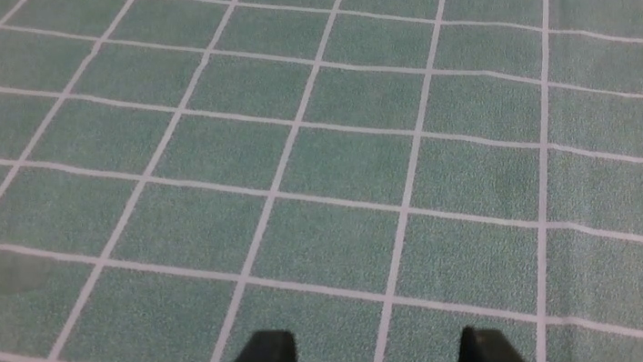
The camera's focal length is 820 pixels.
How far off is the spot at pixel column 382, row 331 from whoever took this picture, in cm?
25.5 cm
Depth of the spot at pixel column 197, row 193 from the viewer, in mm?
308 mm
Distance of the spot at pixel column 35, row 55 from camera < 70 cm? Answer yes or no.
yes
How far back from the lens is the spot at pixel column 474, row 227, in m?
0.287 m
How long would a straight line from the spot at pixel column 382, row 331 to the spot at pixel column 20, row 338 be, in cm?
11.4 cm
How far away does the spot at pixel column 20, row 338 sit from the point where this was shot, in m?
0.264 m
